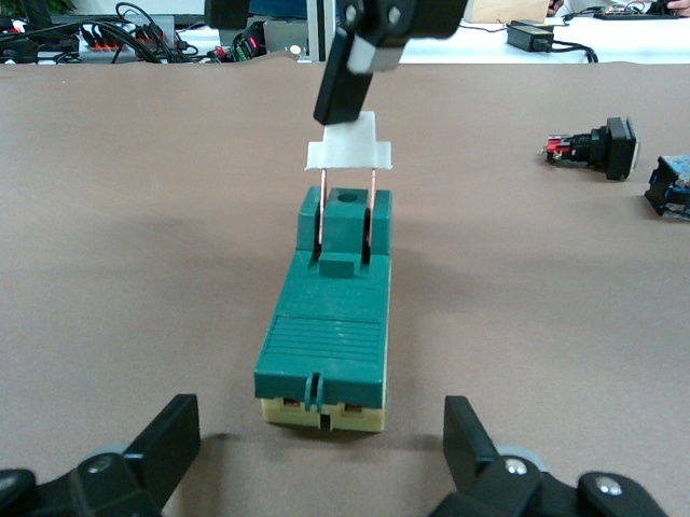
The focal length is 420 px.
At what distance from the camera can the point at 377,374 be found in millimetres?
135

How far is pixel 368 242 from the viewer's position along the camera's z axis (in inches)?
7.44

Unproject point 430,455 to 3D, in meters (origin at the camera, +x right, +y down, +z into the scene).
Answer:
(0.028, 0.066, 0.142)

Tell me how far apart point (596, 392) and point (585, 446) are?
0.087ft

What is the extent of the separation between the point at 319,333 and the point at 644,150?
369mm

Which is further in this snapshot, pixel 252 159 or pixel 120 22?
pixel 120 22

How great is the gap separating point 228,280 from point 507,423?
0.149m

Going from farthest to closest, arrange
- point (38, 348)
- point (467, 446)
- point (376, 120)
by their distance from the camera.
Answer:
point (376, 120) → point (38, 348) → point (467, 446)

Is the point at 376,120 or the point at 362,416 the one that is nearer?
the point at 362,416

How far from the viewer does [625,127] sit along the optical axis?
319mm

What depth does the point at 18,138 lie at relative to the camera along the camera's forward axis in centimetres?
39.7

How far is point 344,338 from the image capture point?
0.146 meters

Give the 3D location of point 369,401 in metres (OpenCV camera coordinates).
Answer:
(0.007, 0.045, 0.136)

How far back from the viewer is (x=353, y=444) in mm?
146

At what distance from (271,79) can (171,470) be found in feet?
1.814

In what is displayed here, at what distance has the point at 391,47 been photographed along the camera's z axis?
0.168 meters

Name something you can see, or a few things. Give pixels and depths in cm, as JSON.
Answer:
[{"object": "dark green block", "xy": [323, 335], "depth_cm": 14.8}]

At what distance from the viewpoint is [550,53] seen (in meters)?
0.790
